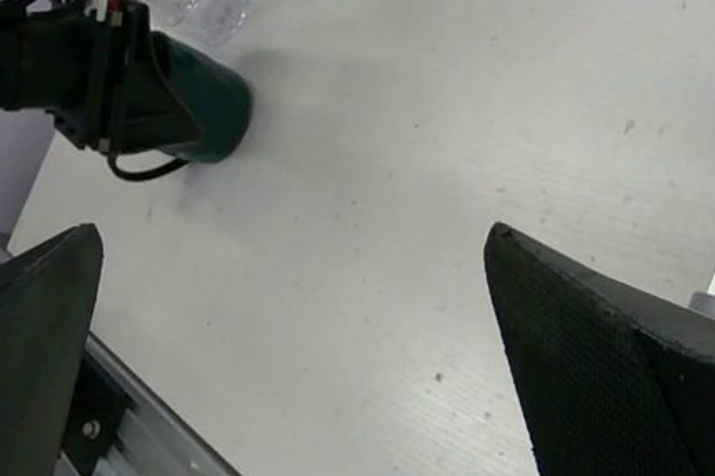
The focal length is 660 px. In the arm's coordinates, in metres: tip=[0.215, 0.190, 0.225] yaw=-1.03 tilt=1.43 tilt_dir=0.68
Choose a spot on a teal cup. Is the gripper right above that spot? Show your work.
Teal cup: at (202, 112)
Where the gripper would land: (626, 350)
Gap right in the picture ≈ -0.244 m
Gap up in the picture ≈ 0.197 m
Picture right, in the arm's axes = (cos(yaw), sin(yaw)) = (cos(-1.03), sin(-1.03)) = (0.515, -0.857)
Picture up, in the arm's axes = (-sin(yaw), cos(yaw)) = (0.857, 0.515)
Move = gap right · picture right + gap up · picture up = -0.244 · (0.515, -0.857) + 0.197 · (0.857, 0.515) = (0.043, 0.311) m
Target = tip + move = (0.215, 0.190) + (0.043, 0.311) = (0.258, 0.501) m
Distance to move = √(0.043² + 0.311²) = 0.314 m
Lined up (within 0.02 m)? 0.314 ≥ 0.02, so no
